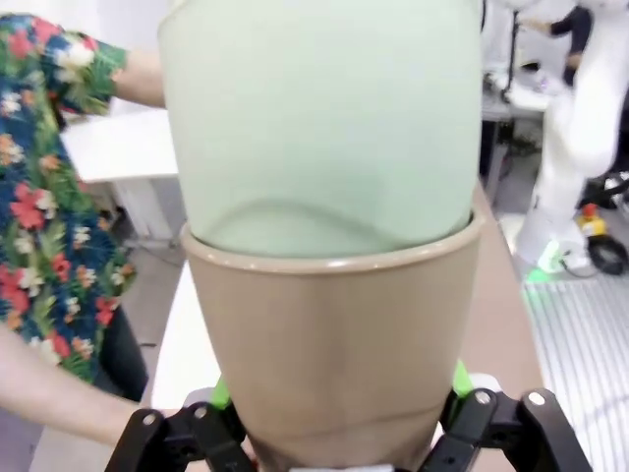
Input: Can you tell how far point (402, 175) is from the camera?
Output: Relative to the camera, point (402, 175) sits at a depth of 64 millimetres.
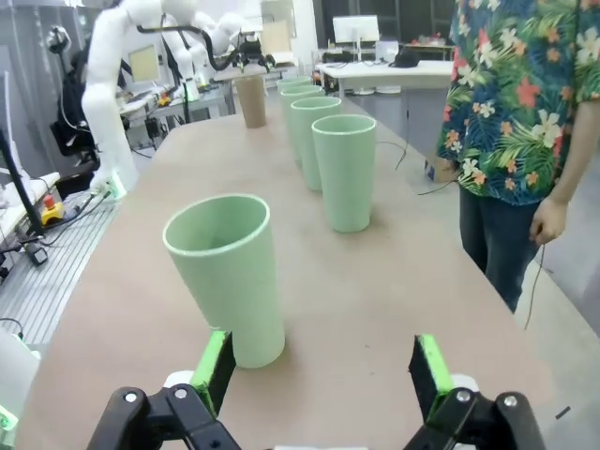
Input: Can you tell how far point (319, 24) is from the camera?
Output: Relative to the camera, point (319, 24) sits at a depth of 4937 millimetres.
